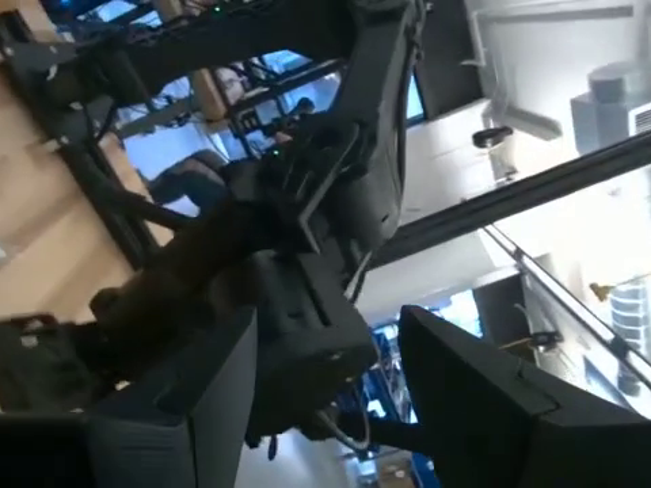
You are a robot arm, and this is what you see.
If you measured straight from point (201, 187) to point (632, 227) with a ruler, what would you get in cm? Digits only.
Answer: 266
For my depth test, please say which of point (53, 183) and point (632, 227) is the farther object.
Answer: point (632, 227)
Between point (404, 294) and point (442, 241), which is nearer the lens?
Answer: point (442, 241)
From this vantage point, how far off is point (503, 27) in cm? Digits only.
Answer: 396
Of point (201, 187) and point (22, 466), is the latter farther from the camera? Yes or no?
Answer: No.
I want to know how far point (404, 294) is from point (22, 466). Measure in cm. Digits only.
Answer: 486
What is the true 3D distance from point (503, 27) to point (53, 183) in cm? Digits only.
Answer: 434
